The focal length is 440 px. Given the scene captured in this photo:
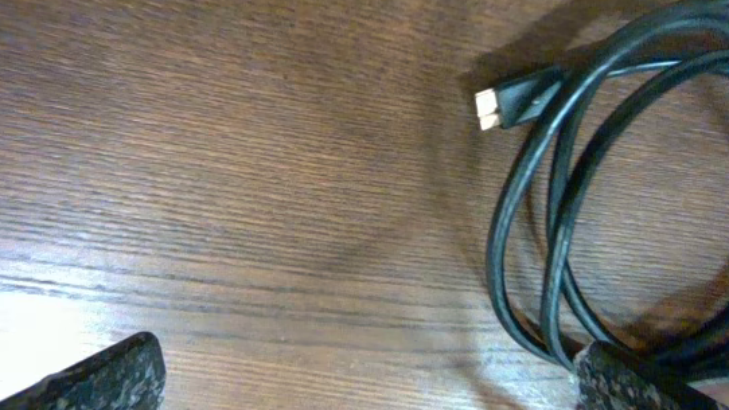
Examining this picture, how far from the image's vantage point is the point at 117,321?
0.17m

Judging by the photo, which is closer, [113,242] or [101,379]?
[101,379]

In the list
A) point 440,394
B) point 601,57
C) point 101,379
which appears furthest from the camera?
point 440,394

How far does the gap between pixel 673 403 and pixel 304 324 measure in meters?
0.12

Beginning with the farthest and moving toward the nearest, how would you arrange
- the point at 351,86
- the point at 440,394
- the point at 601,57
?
the point at 440,394, the point at 351,86, the point at 601,57

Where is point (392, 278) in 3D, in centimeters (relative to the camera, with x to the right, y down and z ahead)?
(1.0, 2.8, 16.2)

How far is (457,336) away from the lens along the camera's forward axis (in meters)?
0.17

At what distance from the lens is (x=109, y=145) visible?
5.92 inches

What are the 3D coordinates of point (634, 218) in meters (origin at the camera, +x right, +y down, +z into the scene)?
(0.100, 0.005, 0.157)

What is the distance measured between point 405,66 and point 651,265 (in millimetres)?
120

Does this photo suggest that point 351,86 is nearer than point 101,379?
No

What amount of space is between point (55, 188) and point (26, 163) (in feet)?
0.04

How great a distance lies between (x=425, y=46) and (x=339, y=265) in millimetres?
82

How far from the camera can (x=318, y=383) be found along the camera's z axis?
0.17 m

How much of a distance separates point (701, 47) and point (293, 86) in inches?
5.38

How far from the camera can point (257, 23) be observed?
141 mm

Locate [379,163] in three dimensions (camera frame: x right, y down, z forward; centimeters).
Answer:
(0.6, -1.4, 15.2)

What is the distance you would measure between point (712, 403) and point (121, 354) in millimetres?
100

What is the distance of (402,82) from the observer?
0.15 meters

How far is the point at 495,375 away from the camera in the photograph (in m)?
0.17

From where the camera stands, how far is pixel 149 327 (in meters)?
0.17

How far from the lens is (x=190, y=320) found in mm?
166
